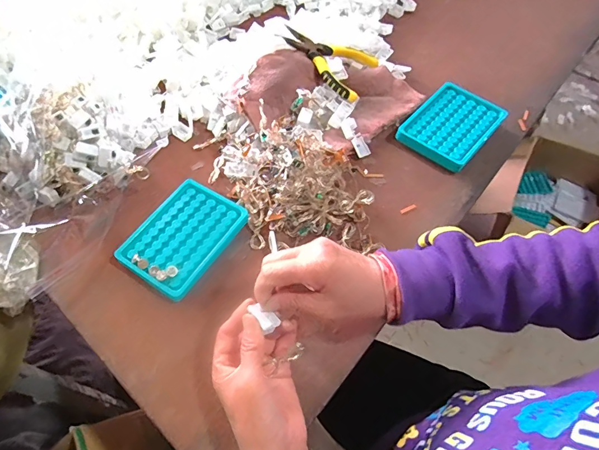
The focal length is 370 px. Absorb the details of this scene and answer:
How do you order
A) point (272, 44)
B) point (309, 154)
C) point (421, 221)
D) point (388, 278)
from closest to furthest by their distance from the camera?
point (388, 278) → point (309, 154) → point (421, 221) → point (272, 44)

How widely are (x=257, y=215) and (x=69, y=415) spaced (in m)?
0.647

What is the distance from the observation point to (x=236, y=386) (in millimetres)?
295

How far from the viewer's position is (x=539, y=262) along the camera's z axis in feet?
1.067

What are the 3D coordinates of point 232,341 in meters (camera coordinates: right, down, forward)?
(-0.061, 0.104, 0.331)

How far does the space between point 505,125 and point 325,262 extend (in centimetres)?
42.2

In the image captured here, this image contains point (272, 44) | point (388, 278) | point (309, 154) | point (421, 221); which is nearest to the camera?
point (388, 278)

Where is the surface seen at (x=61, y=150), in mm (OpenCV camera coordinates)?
(-298, -94, 443)

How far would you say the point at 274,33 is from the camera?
1.880 feet

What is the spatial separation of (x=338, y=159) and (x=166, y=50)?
0.368 m

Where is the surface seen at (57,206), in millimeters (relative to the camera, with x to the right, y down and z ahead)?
(-311, -23, 454)

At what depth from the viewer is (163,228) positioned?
431mm

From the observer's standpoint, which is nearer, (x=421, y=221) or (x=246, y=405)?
(x=246, y=405)

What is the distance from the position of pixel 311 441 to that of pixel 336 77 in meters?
0.539

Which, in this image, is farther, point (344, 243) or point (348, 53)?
point (348, 53)

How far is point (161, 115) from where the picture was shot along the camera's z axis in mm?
533

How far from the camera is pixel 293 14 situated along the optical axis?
27.70 inches

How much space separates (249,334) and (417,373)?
1.210 feet

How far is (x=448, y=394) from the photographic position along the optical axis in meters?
0.555

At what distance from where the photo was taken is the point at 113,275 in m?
0.411

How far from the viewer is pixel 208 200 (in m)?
0.452

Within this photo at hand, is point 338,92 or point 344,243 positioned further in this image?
point 338,92

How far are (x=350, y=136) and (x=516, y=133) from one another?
0.247m
